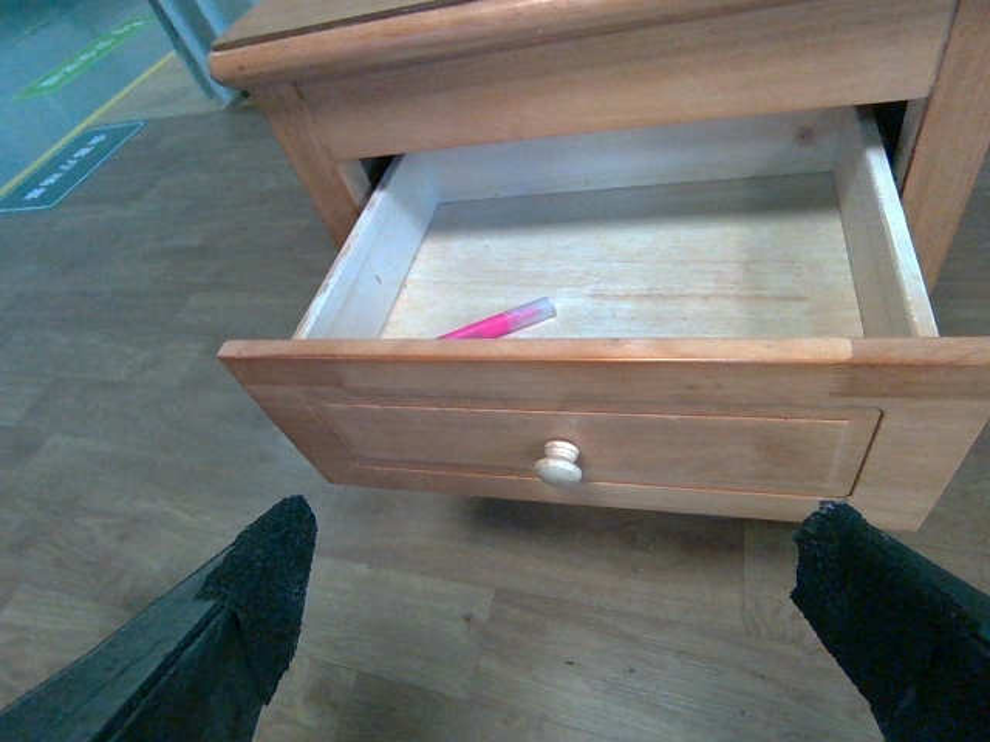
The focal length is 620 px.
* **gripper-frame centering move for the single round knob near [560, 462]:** right 2 centimeters; down 13 centimeters
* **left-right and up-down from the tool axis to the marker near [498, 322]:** left 1 centimeter; down 11 centimeters
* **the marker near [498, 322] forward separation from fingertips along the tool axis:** 32 centimeters
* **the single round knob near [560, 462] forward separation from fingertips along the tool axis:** 18 centimeters
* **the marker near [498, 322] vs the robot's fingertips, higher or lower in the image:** higher
